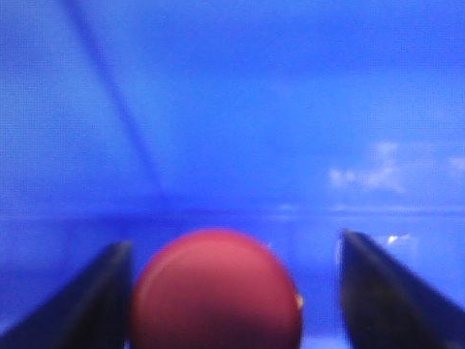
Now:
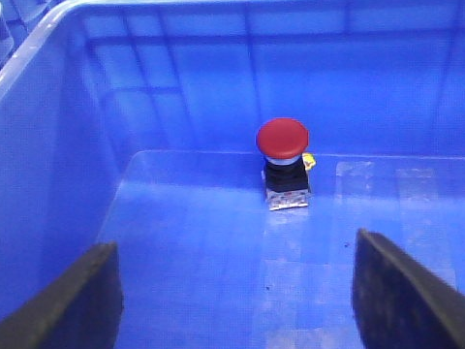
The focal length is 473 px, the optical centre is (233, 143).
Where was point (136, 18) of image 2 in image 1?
out of view
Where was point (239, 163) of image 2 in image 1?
hidden
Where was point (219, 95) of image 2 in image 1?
[18, 125]
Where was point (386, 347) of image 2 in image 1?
on the gripper
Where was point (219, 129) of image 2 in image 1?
[47, 185]
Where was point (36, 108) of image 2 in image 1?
out of view
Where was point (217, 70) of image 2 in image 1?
out of view
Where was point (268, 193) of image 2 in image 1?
out of view
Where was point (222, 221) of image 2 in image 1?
out of view
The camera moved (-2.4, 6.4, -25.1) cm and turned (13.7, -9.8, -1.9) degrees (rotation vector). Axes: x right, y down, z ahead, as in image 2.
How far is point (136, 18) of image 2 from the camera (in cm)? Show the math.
Same point in image 1: out of view, so can't triangulate
Depth by eye ≈ 34.6 cm
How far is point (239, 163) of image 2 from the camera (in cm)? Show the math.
Same point in image 1: hidden, so can't triangulate
Depth by eye ≈ 42.5 cm
